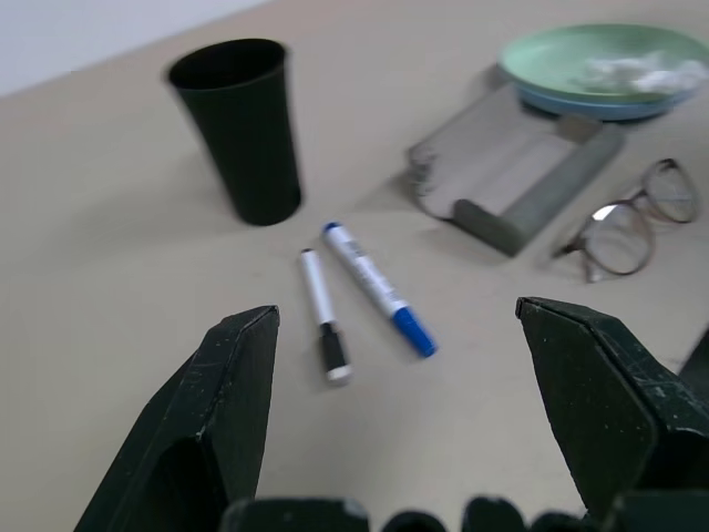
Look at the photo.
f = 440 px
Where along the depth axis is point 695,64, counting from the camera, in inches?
About 16 in.

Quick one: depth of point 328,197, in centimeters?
About 36 cm.

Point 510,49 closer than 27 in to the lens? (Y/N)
Y.

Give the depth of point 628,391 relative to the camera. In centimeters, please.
About 7 cm.

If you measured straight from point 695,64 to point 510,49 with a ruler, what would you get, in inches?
About 7 in.

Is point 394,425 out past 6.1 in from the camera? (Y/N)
Y.

